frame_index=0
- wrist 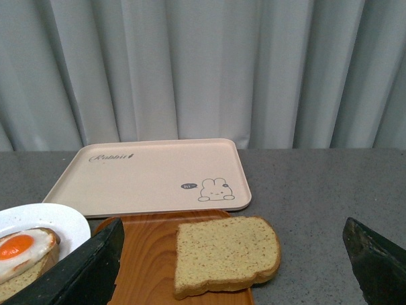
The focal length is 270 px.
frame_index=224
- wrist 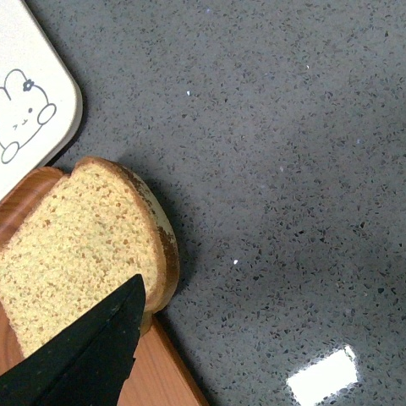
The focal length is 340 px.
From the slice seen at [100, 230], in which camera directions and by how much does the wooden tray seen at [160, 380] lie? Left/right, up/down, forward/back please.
0.032 m right, 0.093 m down, 0.011 m forward
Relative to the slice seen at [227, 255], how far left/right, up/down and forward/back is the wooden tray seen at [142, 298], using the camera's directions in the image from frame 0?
0.108 m left, 0.048 m down, 0.022 m back
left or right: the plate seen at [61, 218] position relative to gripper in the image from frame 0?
left
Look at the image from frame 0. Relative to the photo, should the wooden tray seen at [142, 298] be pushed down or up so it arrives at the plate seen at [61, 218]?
up
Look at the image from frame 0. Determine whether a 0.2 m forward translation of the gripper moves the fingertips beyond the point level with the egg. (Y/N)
Y
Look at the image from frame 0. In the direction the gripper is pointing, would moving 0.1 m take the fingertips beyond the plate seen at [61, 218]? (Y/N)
N
